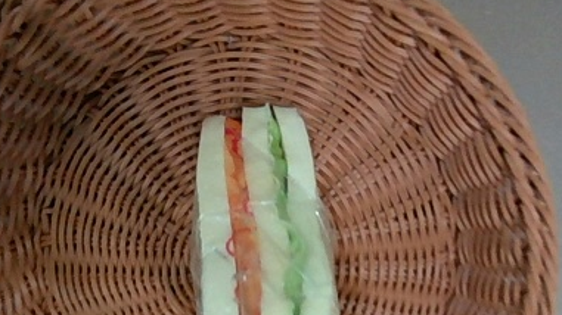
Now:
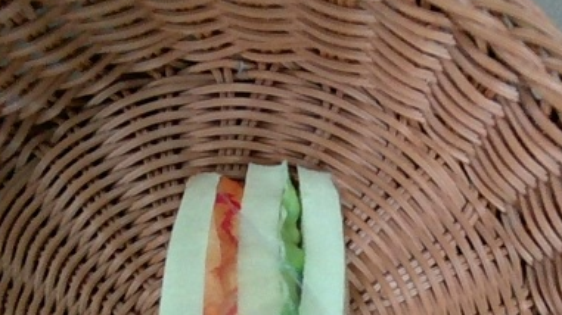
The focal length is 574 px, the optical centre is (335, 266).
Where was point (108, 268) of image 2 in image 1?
[149, 192]
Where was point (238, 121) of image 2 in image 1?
[232, 78]
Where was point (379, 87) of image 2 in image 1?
[327, 46]
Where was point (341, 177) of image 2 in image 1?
[307, 110]
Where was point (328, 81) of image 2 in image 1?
[292, 45]
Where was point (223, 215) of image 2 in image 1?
[231, 142]
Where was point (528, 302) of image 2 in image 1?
[444, 186]
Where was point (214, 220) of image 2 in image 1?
[226, 144]
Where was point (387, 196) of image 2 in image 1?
[340, 121]
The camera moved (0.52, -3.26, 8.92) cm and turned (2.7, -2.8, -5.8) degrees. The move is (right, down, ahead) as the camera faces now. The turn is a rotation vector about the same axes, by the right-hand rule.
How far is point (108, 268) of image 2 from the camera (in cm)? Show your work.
Match in image 1: (149, 192)
Lens distortion: small
Corrected for the turn = (149, 192) rotated by (-2.7, 2.8, 5.8) degrees = (187, 204)
Parallax in x = 187 - 108 = 79 px
Pixels from centre = 187 - 335 = -148 px
Depth = (focal length · move right - pixels from centre · move ahead) / parallax = (574 · 0.52 - (-148) · 8.92) / 79 = (298.48 - (-1320.16)) / 79 = 1618.64 / 79 = 20.5 cm
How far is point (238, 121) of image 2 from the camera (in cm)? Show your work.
Match in image 1: (232, 78)
Lens distortion: small
Corrected for the turn = (232, 78) rotated by (-2.7, 2.8, 5.8) degrees = (280, 101)
Parallax in x = 280 - 238 = 42 px
Pixels from centre = 280 - 335 = -55 px
Depth = (focal length · move right - pixels from centre · move ahead) / parallax = (574 · 0.52 - (-55) · 8.92) / 42 = (298.48 - (-490.6)) / 42 = 789.08 / 42 = 18.8 cm
